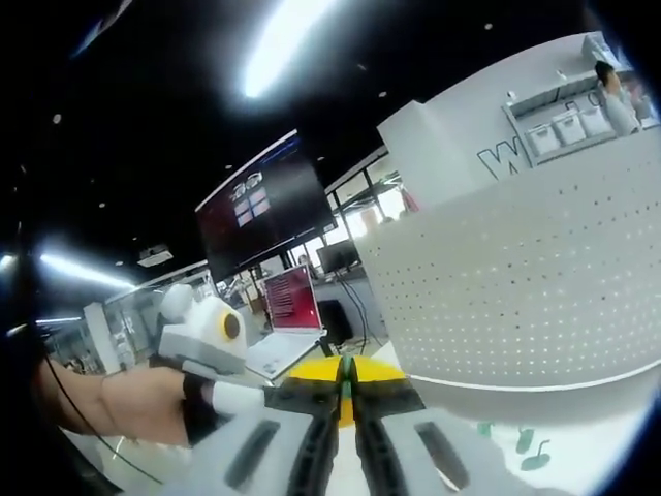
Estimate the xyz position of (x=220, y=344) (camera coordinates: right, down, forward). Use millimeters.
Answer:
(-102, 75, 148)

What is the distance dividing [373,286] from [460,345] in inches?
8.81

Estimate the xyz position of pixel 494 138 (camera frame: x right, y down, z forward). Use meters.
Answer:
(1.771, -1.358, 1.864)

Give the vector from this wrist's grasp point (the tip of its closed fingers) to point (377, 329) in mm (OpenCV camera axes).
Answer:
(407, 888, 2485)

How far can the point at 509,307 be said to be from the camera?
0.832 feet

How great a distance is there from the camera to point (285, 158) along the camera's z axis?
633 mm

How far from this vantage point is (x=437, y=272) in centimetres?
34.2

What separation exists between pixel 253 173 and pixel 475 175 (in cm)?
257.3

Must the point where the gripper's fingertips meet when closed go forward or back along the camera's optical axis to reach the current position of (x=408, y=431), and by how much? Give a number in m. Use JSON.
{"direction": "back", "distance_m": 0.082}

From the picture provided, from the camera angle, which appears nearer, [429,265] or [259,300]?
[429,265]

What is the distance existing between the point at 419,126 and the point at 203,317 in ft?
9.872

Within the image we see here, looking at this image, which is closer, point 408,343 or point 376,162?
point 408,343

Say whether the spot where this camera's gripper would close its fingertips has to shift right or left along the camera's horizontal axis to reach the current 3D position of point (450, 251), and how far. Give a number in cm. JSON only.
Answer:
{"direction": "right", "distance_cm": 15.4}

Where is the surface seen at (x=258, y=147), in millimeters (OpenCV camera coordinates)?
(-1117, -1395, 2460)

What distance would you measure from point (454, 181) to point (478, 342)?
2.536 metres

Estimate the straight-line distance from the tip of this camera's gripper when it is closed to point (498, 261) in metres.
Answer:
0.248

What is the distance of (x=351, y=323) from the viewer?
276.6 cm

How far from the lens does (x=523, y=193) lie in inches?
7.93

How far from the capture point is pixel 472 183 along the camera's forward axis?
7.502 feet

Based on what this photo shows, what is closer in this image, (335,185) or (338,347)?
(338,347)

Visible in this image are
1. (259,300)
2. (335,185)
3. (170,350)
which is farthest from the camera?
(335,185)

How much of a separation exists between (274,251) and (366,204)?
394.3 centimetres

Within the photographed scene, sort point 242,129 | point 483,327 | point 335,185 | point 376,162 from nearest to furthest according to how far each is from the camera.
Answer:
point 483,327 < point 242,129 < point 376,162 < point 335,185

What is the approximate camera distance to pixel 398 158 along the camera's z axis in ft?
9.052

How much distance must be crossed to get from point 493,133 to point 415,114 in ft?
3.421

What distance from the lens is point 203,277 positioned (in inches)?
210.56

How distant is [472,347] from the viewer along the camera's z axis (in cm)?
31.9
